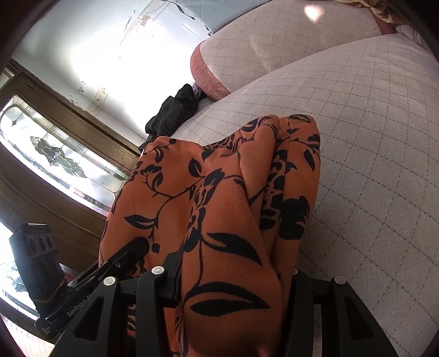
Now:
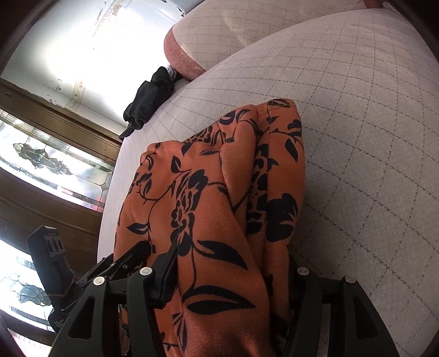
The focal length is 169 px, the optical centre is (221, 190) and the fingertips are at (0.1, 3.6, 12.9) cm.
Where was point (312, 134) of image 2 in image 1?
[332, 165]
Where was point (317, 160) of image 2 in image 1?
[337, 188]
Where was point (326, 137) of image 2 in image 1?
[344, 168]
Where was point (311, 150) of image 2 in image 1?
[331, 179]
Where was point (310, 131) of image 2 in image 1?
[331, 161]
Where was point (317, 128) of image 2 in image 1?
[337, 160]
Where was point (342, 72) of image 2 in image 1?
[360, 106]
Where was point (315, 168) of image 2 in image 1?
[334, 195]
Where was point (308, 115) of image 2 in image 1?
[330, 147]
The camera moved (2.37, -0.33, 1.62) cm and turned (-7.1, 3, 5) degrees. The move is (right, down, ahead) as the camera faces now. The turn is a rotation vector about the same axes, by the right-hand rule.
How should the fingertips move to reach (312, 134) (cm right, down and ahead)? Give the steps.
Match in image 1: (332, 165)
Lens distortion: too large to triangulate
Depth ≈ 14.8 cm
Right of the camera ≈ 9.3 cm
Down from the camera ≈ -5.7 cm
Offset = (right, down, depth) - fingertips = (9.3, -5.7, 14.8) - (0.1, 3.6, 12.9) = (9.2, -9.3, 1.9) cm
Would closing now pinch that exact spot? no
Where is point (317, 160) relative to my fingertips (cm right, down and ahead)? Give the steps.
Match in image 1: (337, 188)
Lens distortion: too large to triangulate
Depth ≈ 13.6 cm
Right of the camera ≈ 8.9 cm
Down from the camera ≈ -2.8 cm
Offset = (right, down, depth) - fingertips = (8.9, -2.8, 13.6) - (0.1, 3.6, 12.9) = (8.8, -6.4, 0.7) cm
Would closing now pinch that exact spot? no
